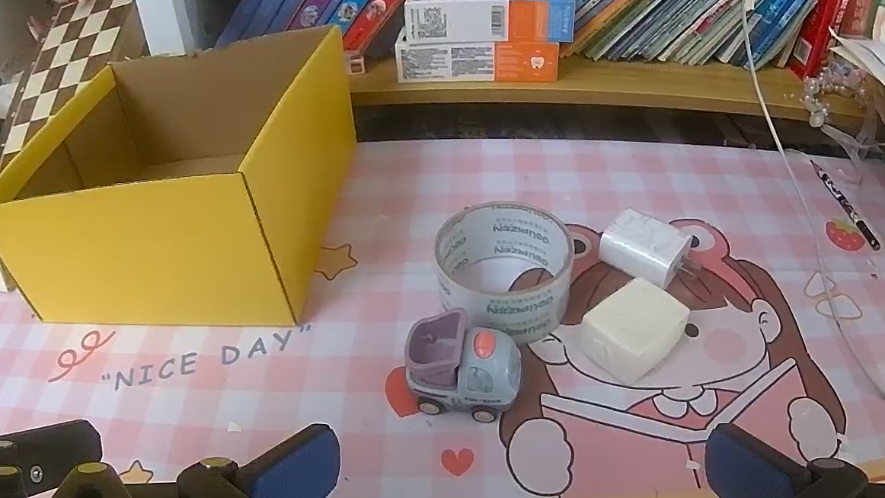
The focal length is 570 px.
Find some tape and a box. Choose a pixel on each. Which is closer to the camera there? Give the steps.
Tape: pixel (505, 274), depth ≈ 37.4 cm
Box: pixel (164, 251), depth ≈ 28.5 cm
Comparison: 28.5 < 37.4
Closer to the camera: box
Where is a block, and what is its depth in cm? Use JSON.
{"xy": [633, 338], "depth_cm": 30.4}
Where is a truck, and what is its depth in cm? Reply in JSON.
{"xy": [461, 369], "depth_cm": 27.9}
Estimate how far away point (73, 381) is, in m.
0.30
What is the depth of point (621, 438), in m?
0.29
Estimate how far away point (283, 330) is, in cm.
33.6
